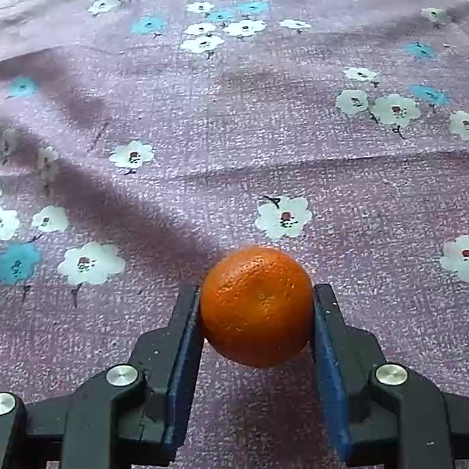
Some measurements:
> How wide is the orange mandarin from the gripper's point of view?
1.2 inches.
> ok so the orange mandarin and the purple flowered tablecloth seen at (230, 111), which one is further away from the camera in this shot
The purple flowered tablecloth.
